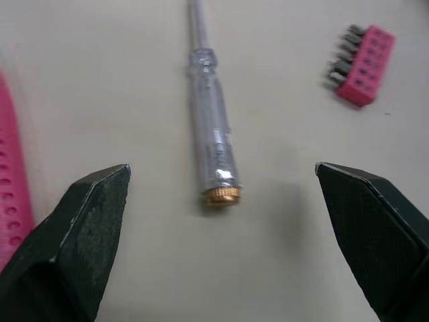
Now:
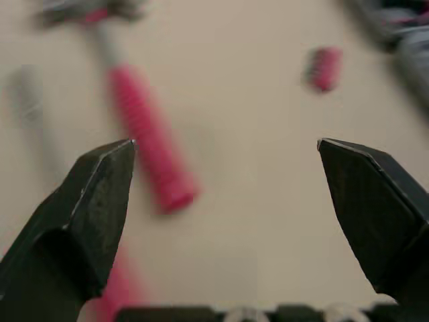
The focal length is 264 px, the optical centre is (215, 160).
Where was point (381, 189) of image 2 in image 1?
on the gripper
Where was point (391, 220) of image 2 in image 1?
on the gripper
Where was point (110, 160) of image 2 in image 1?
on the gripper
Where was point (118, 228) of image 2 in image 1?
on the gripper
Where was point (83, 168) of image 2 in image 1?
on the gripper
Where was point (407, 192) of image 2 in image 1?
on the gripper
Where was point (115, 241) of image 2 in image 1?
on the gripper
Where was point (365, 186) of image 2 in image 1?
on the gripper
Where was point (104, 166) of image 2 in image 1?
on the gripper
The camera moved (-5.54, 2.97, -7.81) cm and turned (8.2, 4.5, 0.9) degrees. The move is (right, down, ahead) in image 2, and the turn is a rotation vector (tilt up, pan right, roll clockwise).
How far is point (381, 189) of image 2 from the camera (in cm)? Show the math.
Same point in image 1: it moves with the camera, so can't triangulate
Estimated depth ~ 6.5 cm
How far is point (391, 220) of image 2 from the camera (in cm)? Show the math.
Same point in image 1: it moves with the camera, so can't triangulate
Estimated depth ~ 6.2 cm
